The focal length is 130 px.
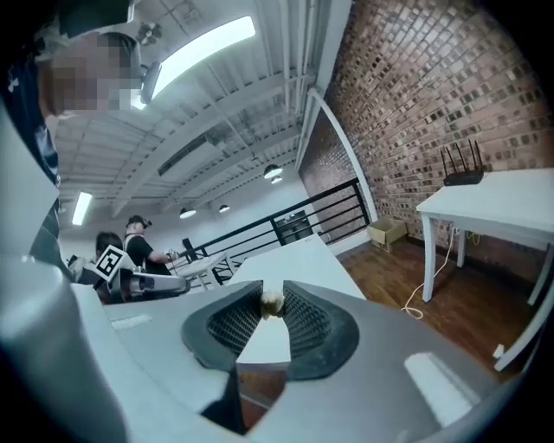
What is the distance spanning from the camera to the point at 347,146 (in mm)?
1507

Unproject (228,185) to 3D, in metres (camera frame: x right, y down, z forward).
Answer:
(-1.617, -1.091, 4.266)

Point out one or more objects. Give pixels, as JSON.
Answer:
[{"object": "small tissue", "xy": [272, 303]}]

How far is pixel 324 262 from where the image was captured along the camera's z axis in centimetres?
51.1

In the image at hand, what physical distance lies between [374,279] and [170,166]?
11.601 feet

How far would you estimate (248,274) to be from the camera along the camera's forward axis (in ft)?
2.30

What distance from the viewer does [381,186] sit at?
137.0 centimetres

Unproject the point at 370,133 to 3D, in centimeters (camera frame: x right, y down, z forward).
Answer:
(107.3, -94.8, 113.0)

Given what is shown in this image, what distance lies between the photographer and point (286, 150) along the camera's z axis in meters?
4.25

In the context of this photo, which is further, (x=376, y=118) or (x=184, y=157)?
(x=184, y=157)

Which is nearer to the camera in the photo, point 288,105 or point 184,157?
point 288,105

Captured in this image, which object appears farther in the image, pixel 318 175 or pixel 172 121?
pixel 318 175

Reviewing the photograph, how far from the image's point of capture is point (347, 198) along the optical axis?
181.6 centimetres

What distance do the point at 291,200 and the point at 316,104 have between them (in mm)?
2905

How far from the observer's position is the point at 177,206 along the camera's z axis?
14.394ft

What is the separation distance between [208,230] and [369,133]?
504.9 centimetres

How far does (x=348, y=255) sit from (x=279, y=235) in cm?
105.3

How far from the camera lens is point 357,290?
0.29m
